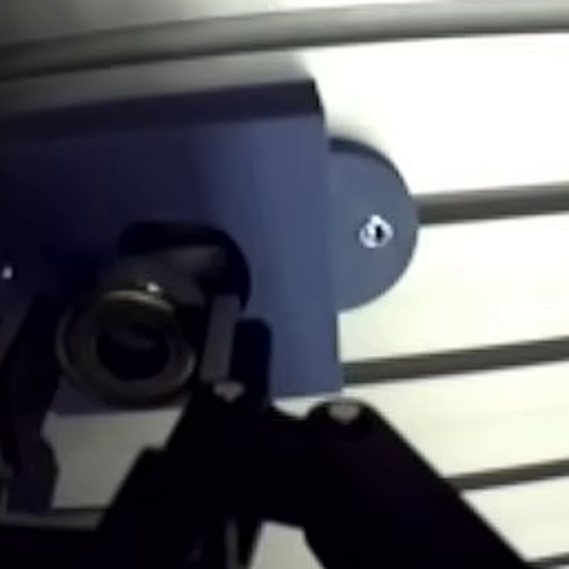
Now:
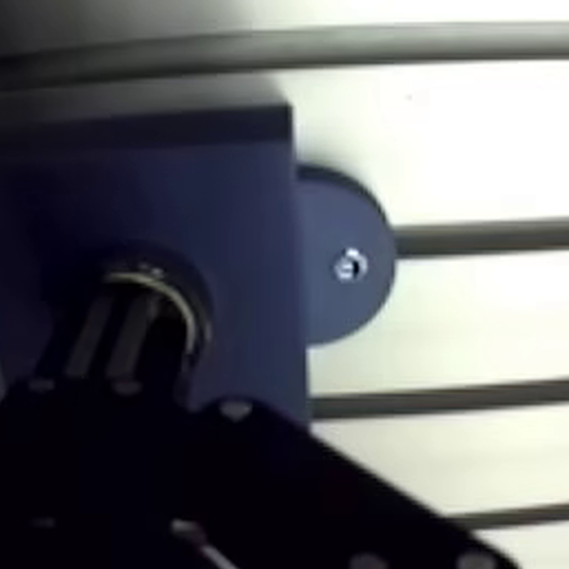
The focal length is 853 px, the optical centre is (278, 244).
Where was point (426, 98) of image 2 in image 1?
[432, 72]
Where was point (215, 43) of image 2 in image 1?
[228, 25]
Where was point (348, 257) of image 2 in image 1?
[373, 225]
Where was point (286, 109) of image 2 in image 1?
[310, 84]
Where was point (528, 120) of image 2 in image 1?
[528, 90]
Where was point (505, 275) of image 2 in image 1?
[510, 239]
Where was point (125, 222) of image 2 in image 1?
[153, 199]
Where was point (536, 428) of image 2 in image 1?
[541, 385]
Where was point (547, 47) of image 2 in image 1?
[544, 21]
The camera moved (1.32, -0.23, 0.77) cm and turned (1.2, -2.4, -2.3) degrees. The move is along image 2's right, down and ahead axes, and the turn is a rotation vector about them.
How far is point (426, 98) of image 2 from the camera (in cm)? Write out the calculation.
In image 1: (432, 72)
Lens distortion: small
Without the rotation = (432, 72) rotated by (-1.2, 2.4, 2.3) degrees = (475, 96)
Parallax in x = 475 - 426 = 49 px
Pixels from centre = 475 - 278 = 197 px
Depth = (focal length * move right - pixels from centre * move ahead) / parallax = (853 * 1.32 - 197 * 0.77) / 49 = (1125.96 - 151.69) / 49 = 974.27 / 49 = 19.9 cm
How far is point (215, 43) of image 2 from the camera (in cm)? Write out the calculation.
In image 1: (228, 25)
Lens distortion: small
Without the rotation = (228, 25) rotated by (-1.2, 2.4, 2.3) degrees = (272, 43)
Parallax in x = 272 - 215 = 57 px
Pixels from centre = 272 - 278 = -6 px
Depth = (focal length * move right - pixels from centre * move ahead) / parallax = (853 * 1.32 - (-6) * 0.77) / 57 = (1125.96 - (-4.62)) / 57 = 1130.58 / 57 = 19.8 cm
